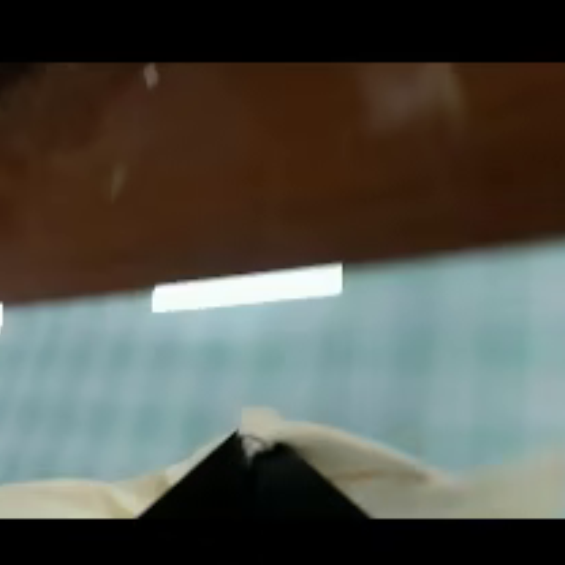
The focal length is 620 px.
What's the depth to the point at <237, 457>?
Looks like 16.5 centimetres.
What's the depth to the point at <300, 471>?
Looks like 15.5 centimetres.
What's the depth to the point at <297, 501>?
Looks like 13.6 centimetres.
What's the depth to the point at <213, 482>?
Looks like 14.6 centimetres.
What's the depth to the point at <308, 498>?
Looks like 13.8 centimetres.
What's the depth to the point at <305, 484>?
Looks like 14.6 centimetres.
